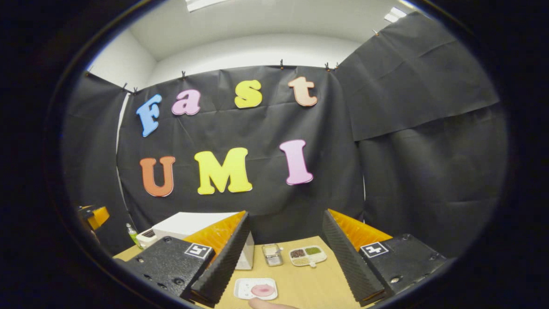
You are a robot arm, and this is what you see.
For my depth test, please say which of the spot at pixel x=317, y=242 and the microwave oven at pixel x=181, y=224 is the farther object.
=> the spot at pixel x=317, y=242
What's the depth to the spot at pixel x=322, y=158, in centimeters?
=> 91.7 cm
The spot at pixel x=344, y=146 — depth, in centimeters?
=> 90.4 cm
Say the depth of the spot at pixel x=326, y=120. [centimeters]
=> 94.3 cm
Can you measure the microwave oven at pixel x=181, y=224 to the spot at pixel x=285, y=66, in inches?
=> 53.6 in
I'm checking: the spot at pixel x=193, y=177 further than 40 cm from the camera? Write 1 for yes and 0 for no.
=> 1
